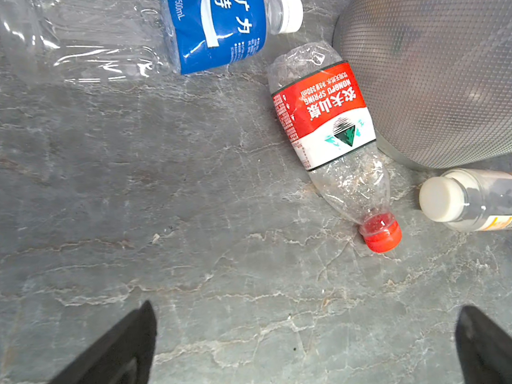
Which should be considered farther from the gripper's fingertips, the red cap at (382, 234) or the ridged white cap at (441, 198)?
A: the red cap
B: the ridged white cap
B
Against the ridged white cap at (441, 198), is the red label at (324, 94) positioned right or left in this shot?
A: left
B: right
A
If the red label at (324, 94) is your reference, is the ridged white cap at (441, 198) up or down in this image?
A: up
B: down
B
If the gripper moves 80 mm forward, will its fingertips undershoot the red label at (324, 94)?
A: Yes
B: No
A
